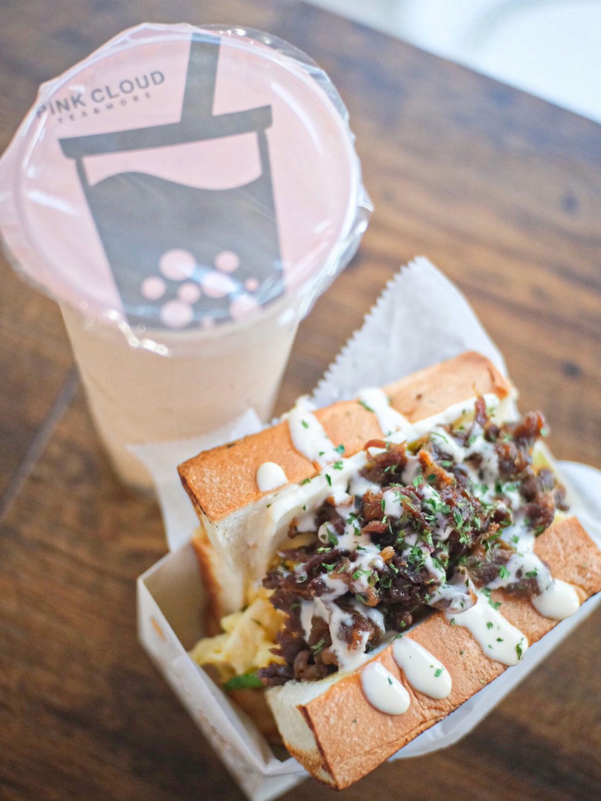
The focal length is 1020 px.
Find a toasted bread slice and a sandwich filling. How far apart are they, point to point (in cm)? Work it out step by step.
Toasted bread slice: pixel (244, 458), depth ≈ 30.5 cm
Sandwich filling: pixel (400, 547), depth ≈ 29.1 cm
Gap in the image plane ≈ 5.2 cm
Depth gap = 30.5 - 29.1 = 1.4 cm
Straight-line distance = √(gap in the image plane² + depth gap²) = √(5.2² + 1.4²) = 5.4 cm
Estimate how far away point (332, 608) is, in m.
0.292
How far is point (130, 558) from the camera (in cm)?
35.9
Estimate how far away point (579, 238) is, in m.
0.403
